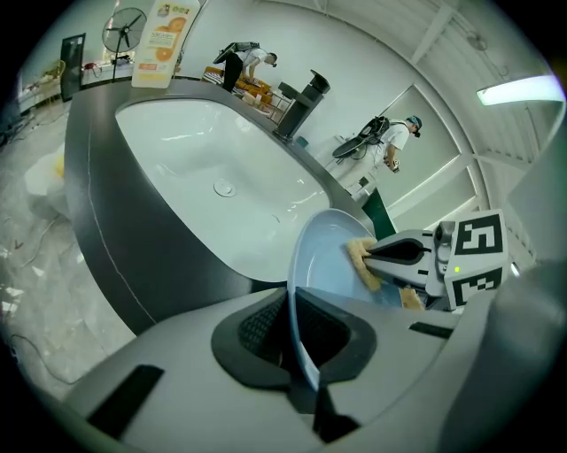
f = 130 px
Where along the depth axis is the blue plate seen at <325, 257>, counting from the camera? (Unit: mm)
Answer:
166 mm
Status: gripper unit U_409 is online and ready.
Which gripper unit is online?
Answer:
Gripper unit U_409 is online.
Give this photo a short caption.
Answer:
Robot grippers hold a dish and a sponge beside a sink while people work in the background.
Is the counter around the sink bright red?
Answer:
No, it's dark grey.
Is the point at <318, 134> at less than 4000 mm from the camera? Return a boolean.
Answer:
true
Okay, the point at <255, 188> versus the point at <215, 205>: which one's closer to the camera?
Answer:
the point at <215, 205>
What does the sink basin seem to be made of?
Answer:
Glossy white ceramic
